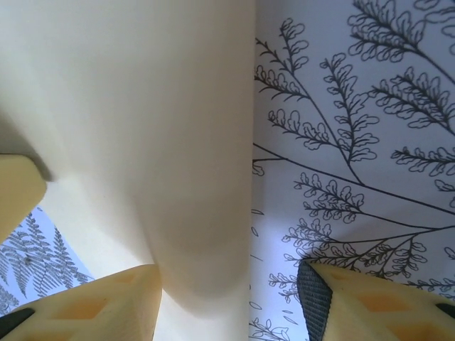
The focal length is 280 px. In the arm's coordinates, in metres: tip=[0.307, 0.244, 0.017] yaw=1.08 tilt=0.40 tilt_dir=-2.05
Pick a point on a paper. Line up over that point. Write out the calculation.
Paper: pixel (142, 142)
Going straight down, the gripper lands at: (237, 266)
Gap right in the picture: about -0.029 m
Gap up in the picture: about 0.045 m
Picture right, in the arm's axes = (cos(yaw), sin(yaw)) = (cos(1.08), sin(1.08)) = (0.471, 0.882)
Picture up, in the arm's axes = (-sin(yaw), cos(yaw)) = (-0.882, 0.471)
Move = gap right * picture right + gap up * picture up = -0.029 * (0.471, 0.882) + 0.045 * (-0.882, 0.471) = (-0.053, -0.004) m
New position = tip + move = (0.307, 0.244) + (-0.053, -0.004) = (0.254, 0.240) m
Distance to move = sqrt((-0.053)^2 + (-0.004)^2) = 0.053 m
Lined up to begin with (within 0.02 m)? 0.053 >= 0.02, so no
